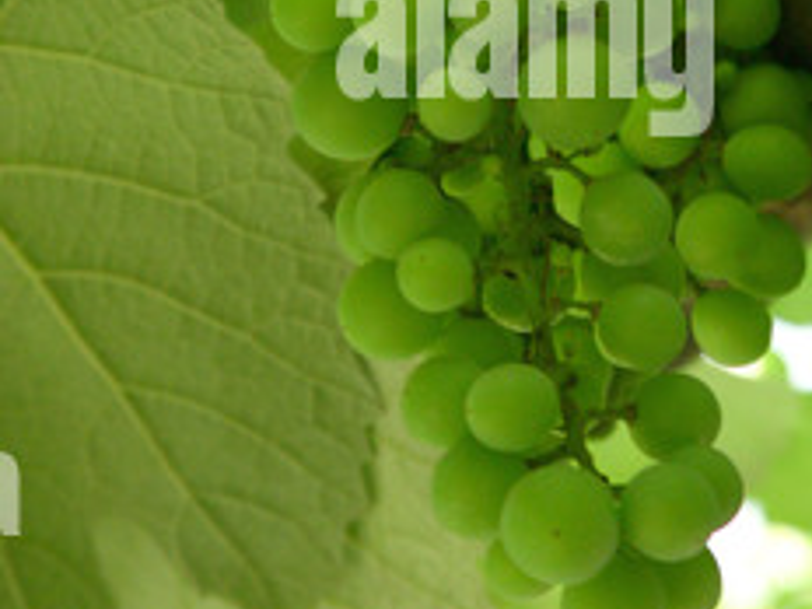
width across the green grape located at column 561, row 523:
1.6 cm
